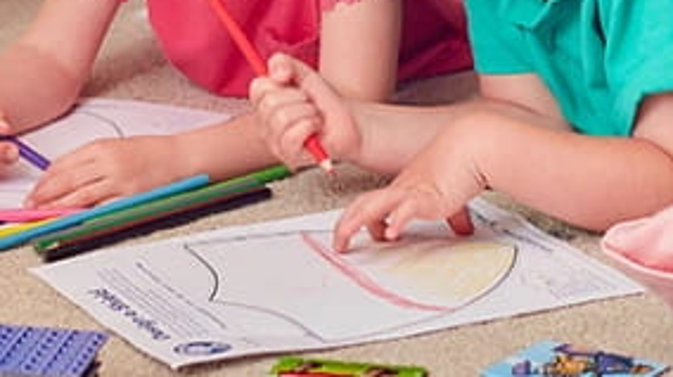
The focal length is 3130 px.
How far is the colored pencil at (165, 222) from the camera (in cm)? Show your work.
Edges: (38, 254), (266, 186)
Real size across the view: about 16.1 cm
Size in pixels = sqrt((266 - 38)^2 + (254 - 186)^2) = 238 px
Depth = focal length * real size / size in pixels = 3130 * 16.1 / 238 = 211.7 cm
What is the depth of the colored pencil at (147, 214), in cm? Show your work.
Edges: (37, 251), (291, 175)
Real size across the view: about 18.1 cm
Size in pixels = sqrt((291 - 37)^2 + (251 - 175)^2) = 265 px
Depth = focal length * real size / size in pixels = 3130 * 18.1 / 265 = 213.8 cm
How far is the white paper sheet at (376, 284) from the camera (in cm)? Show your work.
Edges: (38, 268), (639, 291)
Real size across the view: about 38.7 cm
Size in pixels = sqrt((639 - 38)^2 + (291 - 268)^2) = 601 px
Depth = focal length * real size / size in pixels = 3130 * 38.7 / 601 = 201.5 cm
